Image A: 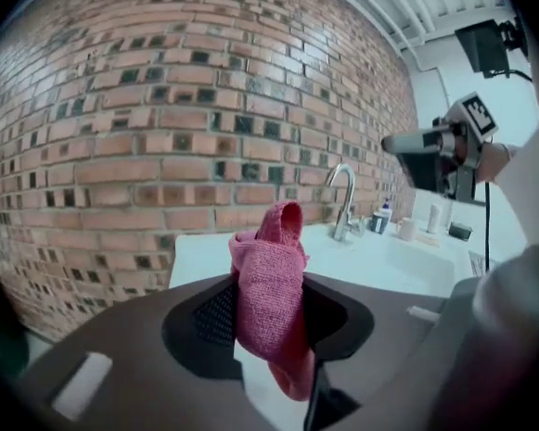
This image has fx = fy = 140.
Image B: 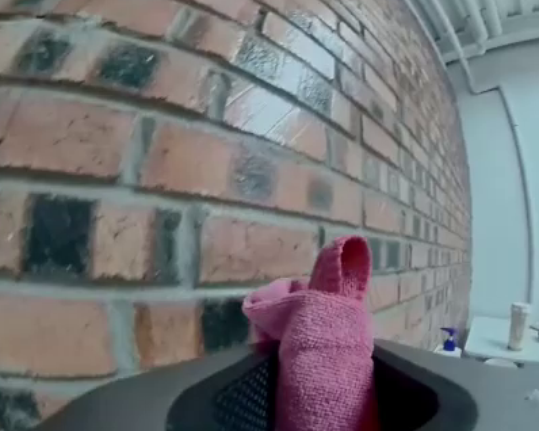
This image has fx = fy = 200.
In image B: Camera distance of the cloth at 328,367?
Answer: roughly 2.2 in
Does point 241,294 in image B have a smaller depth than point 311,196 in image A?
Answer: yes
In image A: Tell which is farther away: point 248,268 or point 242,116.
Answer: point 242,116
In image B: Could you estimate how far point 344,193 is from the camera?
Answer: roughly 9.1 in
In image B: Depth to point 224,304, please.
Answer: roughly 5.8 in
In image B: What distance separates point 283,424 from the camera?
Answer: roughly 2.2 in
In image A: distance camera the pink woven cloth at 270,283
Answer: roughly 2.7 in
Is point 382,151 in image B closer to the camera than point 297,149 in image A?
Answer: yes
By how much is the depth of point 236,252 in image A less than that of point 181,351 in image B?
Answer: 1.7 in
